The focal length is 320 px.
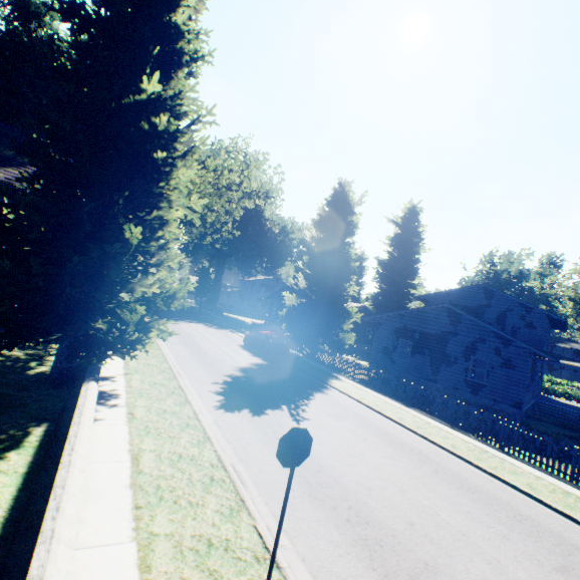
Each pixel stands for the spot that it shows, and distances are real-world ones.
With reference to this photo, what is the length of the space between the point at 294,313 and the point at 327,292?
3558mm

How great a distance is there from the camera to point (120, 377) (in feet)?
39.1

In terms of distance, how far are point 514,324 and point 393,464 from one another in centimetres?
2492

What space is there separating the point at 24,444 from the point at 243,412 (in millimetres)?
6044

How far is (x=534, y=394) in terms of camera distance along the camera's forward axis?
26.4m

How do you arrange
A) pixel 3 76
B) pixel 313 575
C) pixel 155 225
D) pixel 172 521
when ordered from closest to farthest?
pixel 313 575 → pixel 172 521 → pixel 155 225 → pixel 3 76

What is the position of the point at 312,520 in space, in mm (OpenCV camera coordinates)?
(452, 4500, 6368)

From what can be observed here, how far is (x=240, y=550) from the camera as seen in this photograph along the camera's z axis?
5096 millimetres

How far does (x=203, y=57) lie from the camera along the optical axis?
12.3 meters

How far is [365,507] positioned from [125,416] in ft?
21.2

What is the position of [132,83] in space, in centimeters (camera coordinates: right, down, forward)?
(-510, -672, 1046)

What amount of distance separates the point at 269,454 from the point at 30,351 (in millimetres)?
10701

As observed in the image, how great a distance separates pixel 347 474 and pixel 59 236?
10.5m

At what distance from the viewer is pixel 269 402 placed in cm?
1312

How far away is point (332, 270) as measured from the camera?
1062 inches

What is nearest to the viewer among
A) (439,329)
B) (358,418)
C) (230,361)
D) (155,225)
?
(155,225)

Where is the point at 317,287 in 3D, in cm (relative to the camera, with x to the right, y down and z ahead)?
(238, -22, 2715)

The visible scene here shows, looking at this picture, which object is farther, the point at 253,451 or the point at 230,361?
the point at 230,361

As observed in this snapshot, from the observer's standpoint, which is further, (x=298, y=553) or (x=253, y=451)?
(x=253, y=451)

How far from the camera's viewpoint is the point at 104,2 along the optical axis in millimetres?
10876

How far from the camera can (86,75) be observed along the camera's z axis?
29.1 feet

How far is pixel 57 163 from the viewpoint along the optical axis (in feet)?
33.8
